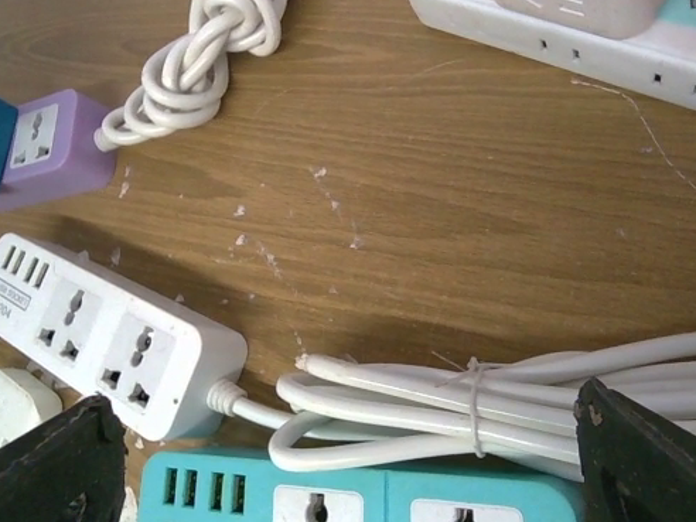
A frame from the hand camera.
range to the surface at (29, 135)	0.305 meters
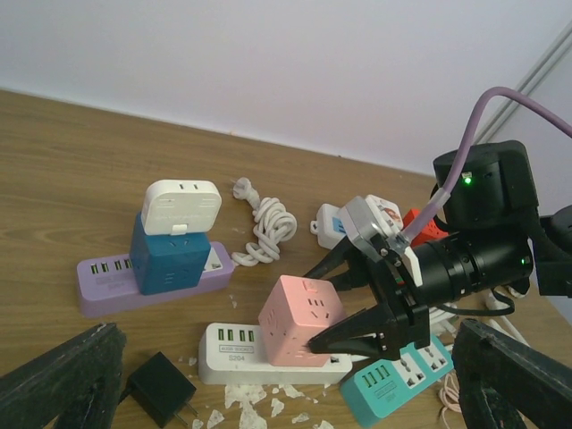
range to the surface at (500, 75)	0.793 meters
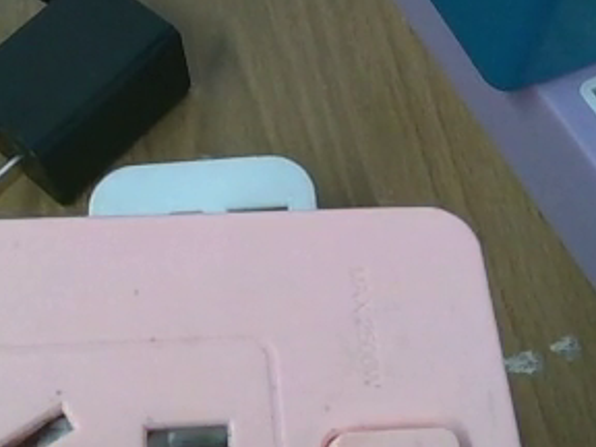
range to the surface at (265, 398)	0.075 meters
